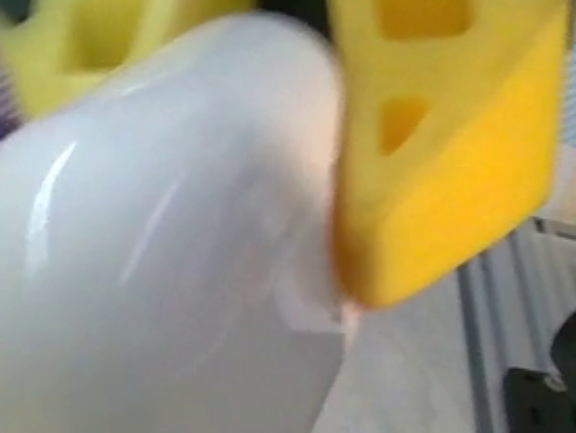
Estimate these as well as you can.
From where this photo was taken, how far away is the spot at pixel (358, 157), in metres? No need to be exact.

0.08 metres

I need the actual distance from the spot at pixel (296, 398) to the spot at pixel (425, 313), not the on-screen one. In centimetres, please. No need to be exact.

55 centimetres

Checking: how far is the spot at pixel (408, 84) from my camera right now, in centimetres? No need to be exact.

8 centimetres

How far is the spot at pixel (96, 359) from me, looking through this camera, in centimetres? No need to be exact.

5 centimetres

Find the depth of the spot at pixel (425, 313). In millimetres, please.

614 millimetres

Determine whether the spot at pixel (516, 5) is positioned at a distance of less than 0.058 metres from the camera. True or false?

false

